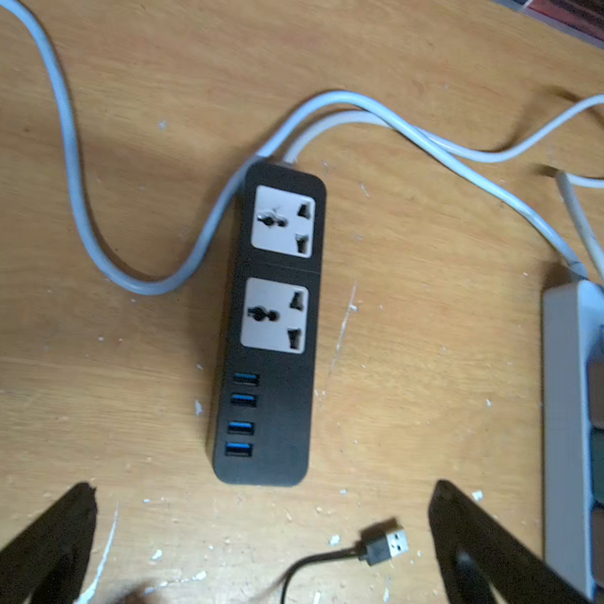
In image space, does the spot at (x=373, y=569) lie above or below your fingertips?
Below.
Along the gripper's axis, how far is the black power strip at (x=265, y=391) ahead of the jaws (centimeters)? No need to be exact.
7cm.
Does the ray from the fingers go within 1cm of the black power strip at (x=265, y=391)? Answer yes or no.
No.
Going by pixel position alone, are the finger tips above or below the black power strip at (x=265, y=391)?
Below.
